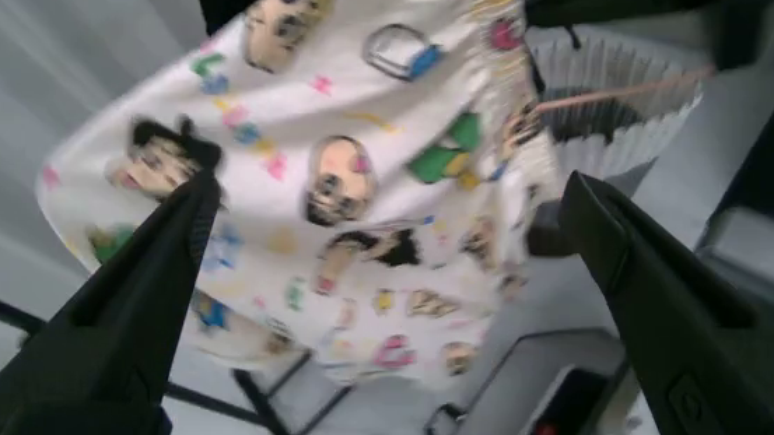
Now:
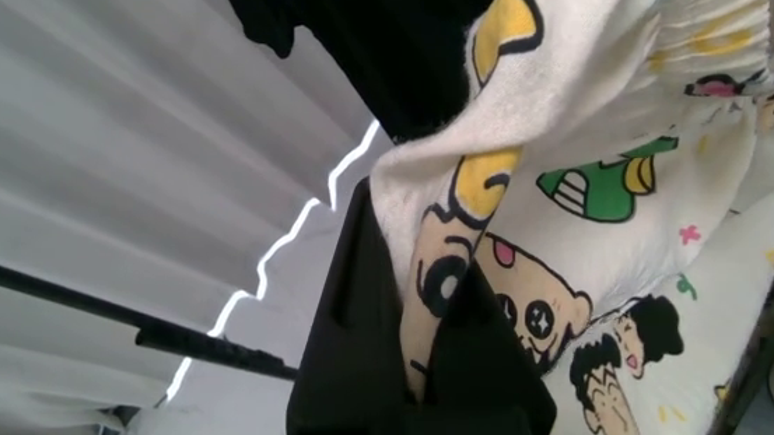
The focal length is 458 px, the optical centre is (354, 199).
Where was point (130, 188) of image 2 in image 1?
[16, 168]
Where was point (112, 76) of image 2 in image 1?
[24, 46]
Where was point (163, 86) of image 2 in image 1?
[80, 69]
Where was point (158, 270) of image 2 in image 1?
[27, 262]
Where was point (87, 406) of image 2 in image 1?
out of view
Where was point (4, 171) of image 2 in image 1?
out of view
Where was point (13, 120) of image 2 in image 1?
out of view
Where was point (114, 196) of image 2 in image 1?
out of view
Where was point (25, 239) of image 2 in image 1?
out of view
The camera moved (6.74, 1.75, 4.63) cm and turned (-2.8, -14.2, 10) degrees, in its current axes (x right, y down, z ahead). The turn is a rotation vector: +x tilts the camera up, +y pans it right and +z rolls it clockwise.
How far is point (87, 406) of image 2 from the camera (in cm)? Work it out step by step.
In image 1: out of view, so can't triangulate
Depth ≈ 150.5 cm
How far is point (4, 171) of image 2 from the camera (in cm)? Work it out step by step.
In image 1: out of view, so can't triangulate
Depth ≈ 107.8 cm
